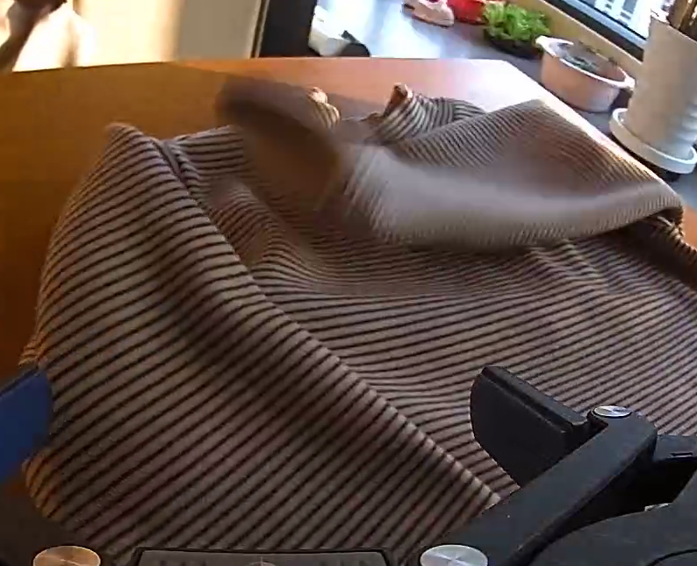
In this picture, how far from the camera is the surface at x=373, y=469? 183 millimeters
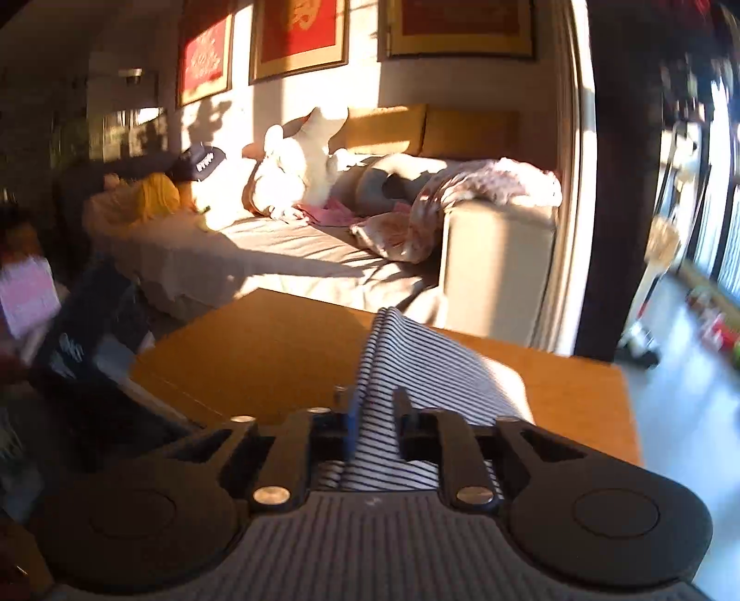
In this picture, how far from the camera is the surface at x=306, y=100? 1631 millimeters
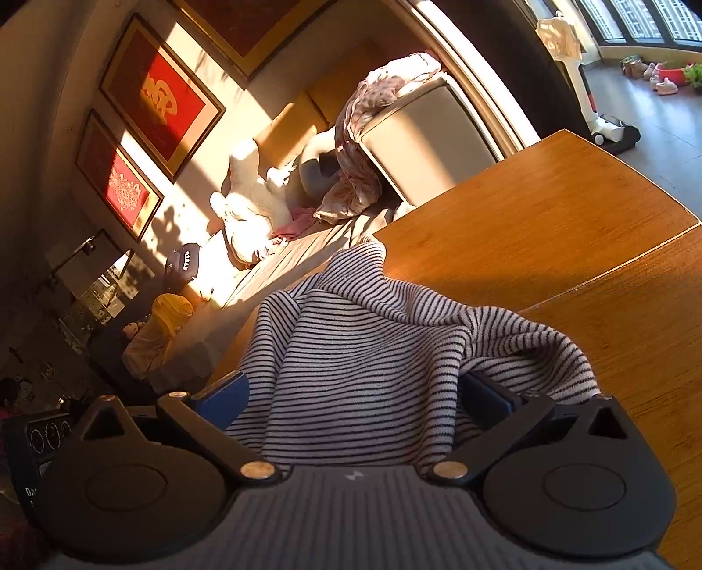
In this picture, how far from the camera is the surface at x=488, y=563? 34 millimeters
